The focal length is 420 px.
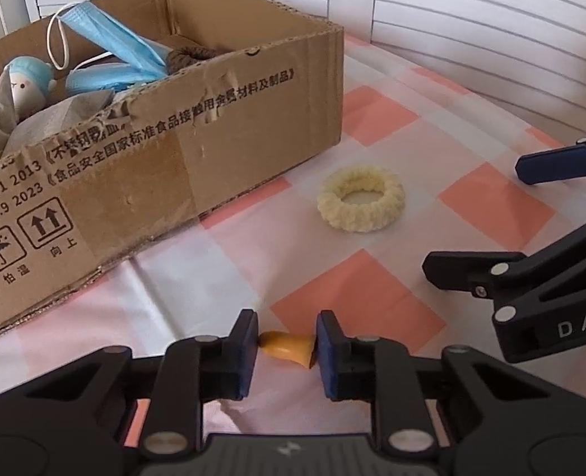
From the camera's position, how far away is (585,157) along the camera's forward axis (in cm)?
19.0

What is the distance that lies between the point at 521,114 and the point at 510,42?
79mm

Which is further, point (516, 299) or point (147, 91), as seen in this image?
point (147, 91)

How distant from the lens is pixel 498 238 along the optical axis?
0.201 m

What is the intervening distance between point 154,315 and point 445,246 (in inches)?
5.63

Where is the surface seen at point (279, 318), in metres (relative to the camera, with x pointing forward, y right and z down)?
(0.177, -0.006, 0.035)

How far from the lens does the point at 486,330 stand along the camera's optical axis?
16.7 cm

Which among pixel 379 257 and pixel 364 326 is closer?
pixel 364 326

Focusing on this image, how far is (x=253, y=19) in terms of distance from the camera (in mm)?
251

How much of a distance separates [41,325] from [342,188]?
16.8cm

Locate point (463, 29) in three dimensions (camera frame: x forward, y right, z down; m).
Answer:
(0.350, 0.169, -0.203)

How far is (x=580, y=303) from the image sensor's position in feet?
0.332

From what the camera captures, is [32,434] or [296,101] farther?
[296,101]

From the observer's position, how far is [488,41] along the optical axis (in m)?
0.345

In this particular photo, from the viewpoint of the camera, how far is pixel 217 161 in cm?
19.2

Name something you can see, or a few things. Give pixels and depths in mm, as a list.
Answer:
- small blue-hatted doll (27, 83): 245 mm
- blue mask (114, 41): 249 mm
- box (159, 181): 177 mm

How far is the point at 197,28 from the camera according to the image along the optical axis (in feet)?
1.073

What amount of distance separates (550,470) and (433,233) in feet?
0.546
